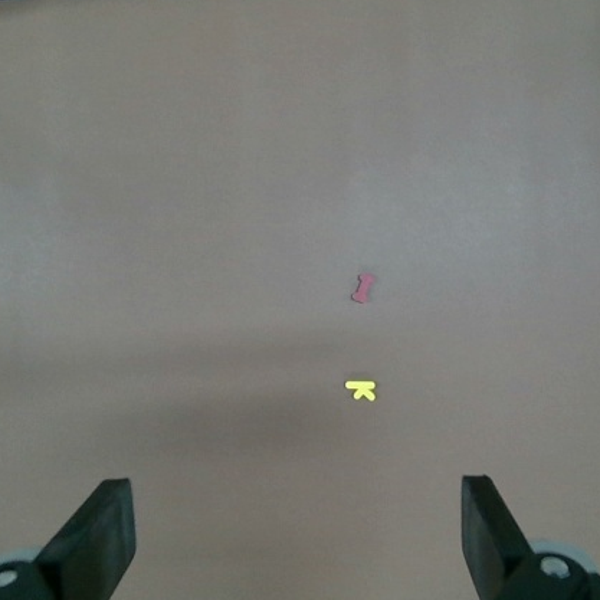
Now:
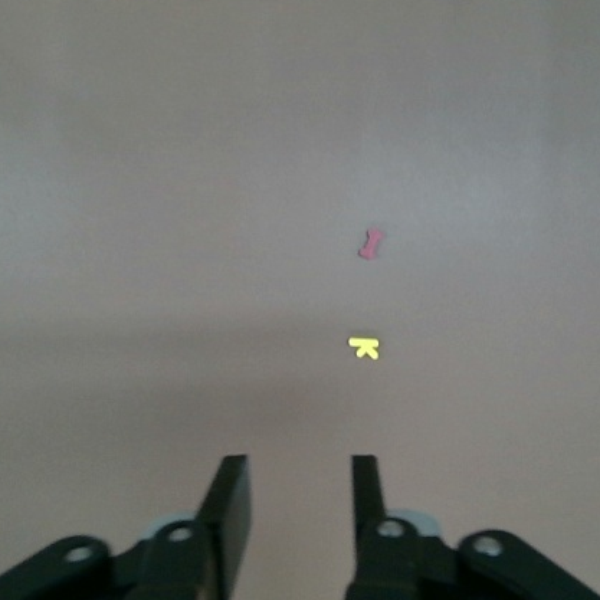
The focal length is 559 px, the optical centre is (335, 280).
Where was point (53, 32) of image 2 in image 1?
[49, 96]
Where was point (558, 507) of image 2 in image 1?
[561, 541]
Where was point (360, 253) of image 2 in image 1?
[353, 297]
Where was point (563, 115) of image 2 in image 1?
[544, 155]
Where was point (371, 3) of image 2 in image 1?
[353, 56]
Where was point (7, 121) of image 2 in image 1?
[7, 183]
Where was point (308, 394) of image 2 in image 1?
[308, 438]
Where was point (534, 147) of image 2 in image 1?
[517, 187]
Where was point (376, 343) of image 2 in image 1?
[372, 385]
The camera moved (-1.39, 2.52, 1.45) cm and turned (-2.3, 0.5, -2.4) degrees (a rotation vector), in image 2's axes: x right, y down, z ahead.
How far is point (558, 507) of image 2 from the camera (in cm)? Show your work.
In image 1: (561, 541)
Lens distortion: small
With the camera's turn undone = (561, 541) rotated by (2.3, -0.5, 2.4) degrees = (541, 522)
Disparity in x = 541 - 558 = -17 px
Pixels from centre = 541 - 335 = 206 px
Depth = (focal length × move right - pixels from centre × move ahead) / disparity = (559 × (-1.39) - 206 × 1.45) / (-17) = (-777.01 - 298.7) / (-17) = -1075.71 / (-17) = 63.3 cm
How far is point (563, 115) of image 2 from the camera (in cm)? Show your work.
In image 1: (544, 155)
Lens distortion: small
With the camera's turn undone = (544, 155) rotated by (2.3, -0.5, 2.4) degrees = (546, 141)
Disparity in y = 141 - 115 = 26 px
Pixels from centre = 141 - 280 = -139 px
Depth = (focal length × move down - pixels from centre × move ahead) / disparity = (559 × 2.52 - (-139) × 1.45) / 26 = (1408.68 - (-201.55)) / 26 = 1610.23 / 26 = 61.9 cm
